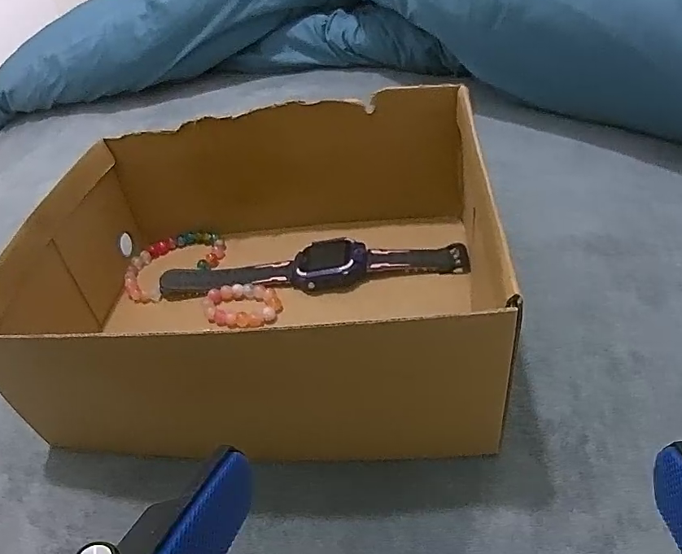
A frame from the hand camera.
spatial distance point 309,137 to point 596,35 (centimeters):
27
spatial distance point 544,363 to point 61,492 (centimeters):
32
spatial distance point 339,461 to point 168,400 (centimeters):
10
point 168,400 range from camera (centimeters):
23
